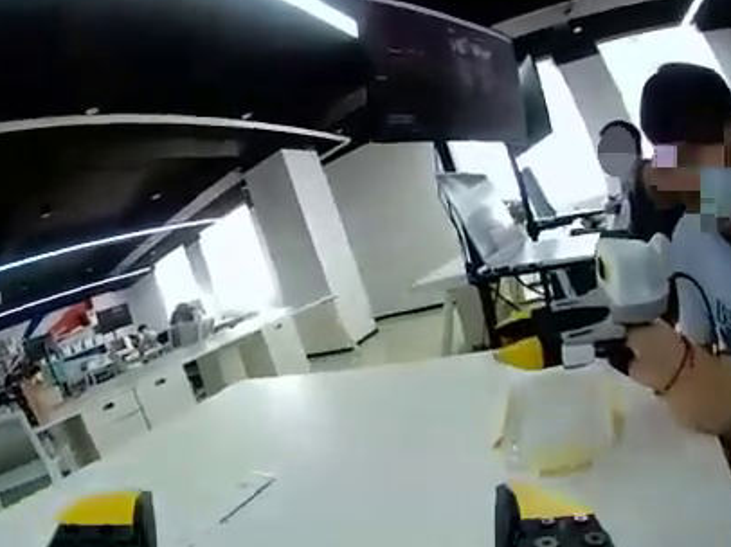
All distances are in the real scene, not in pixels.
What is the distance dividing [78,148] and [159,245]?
3.076 meters

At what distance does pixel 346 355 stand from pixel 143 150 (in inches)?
119.20

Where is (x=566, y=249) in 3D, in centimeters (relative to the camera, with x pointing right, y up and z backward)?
(50.6, 7.2, -86.1)

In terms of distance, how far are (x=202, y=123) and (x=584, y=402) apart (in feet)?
11.225

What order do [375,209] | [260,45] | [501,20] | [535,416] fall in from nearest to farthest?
1. [535,416]
2. [260,45]
3. [501,20]
4. [375,209]

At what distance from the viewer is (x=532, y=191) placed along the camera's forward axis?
1.608 metres

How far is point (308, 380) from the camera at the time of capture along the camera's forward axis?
0.975 m

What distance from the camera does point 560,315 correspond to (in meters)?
0.363

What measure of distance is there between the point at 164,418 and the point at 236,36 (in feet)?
9.086

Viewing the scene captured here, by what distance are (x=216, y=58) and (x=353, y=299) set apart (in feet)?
10.141

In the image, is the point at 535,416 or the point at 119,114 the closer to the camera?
the point at 535,416

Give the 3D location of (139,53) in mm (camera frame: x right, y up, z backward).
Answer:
(-1460, 1575, -1937)

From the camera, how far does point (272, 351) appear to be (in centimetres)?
304.2

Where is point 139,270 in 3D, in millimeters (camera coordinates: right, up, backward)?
(-3483, 119, -5164)

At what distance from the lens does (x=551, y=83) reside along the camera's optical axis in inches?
154.22

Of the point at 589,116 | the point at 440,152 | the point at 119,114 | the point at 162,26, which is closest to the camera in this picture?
the point at 440,152

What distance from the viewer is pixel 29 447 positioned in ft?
3.849

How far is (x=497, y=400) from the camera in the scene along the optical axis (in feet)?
1.725

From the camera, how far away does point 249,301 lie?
5.291 meters

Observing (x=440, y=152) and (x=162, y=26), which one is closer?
(x=440, y=152)

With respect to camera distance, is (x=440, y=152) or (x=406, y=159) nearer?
(x=440, y=152)

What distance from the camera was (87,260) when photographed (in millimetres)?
4513

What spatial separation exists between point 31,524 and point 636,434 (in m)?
0.995
